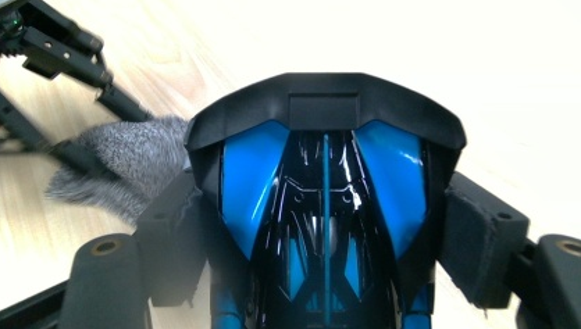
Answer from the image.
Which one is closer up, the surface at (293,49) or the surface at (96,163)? surface at (96,163)
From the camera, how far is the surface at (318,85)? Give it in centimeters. 7.3
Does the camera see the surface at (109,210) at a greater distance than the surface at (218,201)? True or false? true
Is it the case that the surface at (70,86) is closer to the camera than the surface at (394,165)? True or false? false
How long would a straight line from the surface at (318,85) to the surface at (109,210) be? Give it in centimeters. 19.5
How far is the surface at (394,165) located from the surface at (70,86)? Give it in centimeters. 31.9
